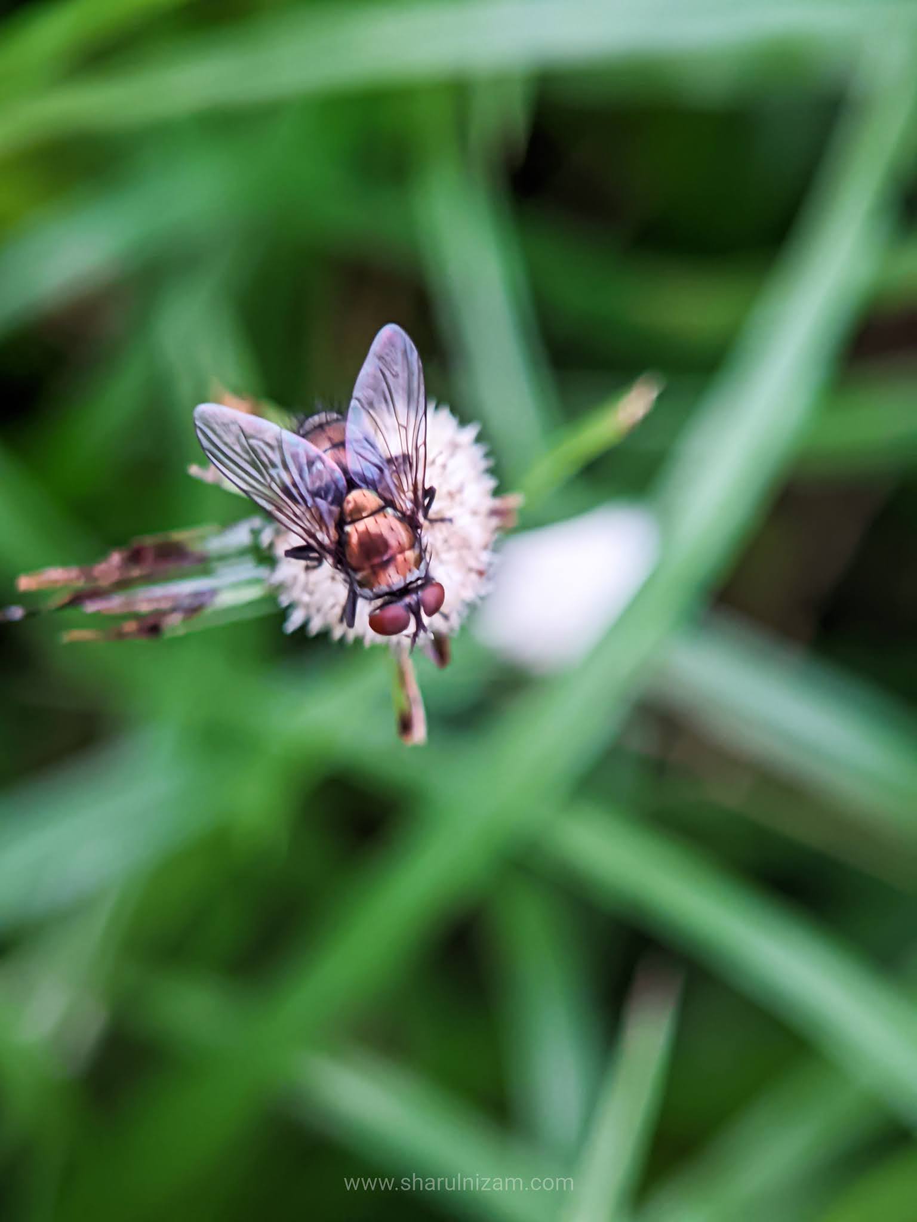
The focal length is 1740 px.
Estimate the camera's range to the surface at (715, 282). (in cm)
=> 11.1
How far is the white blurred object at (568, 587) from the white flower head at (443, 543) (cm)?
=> 3.4
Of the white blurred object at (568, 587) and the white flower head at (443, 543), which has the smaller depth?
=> white flower head
